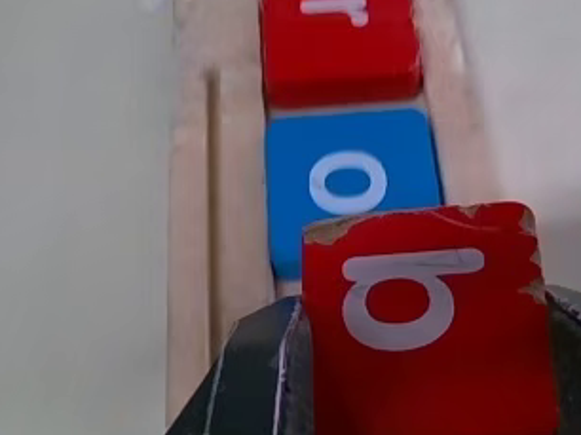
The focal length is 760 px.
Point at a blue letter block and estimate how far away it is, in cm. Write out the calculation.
Location: (352, 162)
Edges: (266, 198), (439, 187)
Size in pixels = √((439 − 266)² + (198 − 187)²) = 173 px
Real size ≈ 3.0 cm
Distance = focal length × real size / size in pixels = 760 × 3.0 / 173 = 13.2 cm
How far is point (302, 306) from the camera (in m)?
0.098
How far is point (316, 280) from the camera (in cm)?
9.9
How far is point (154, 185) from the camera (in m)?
0.142
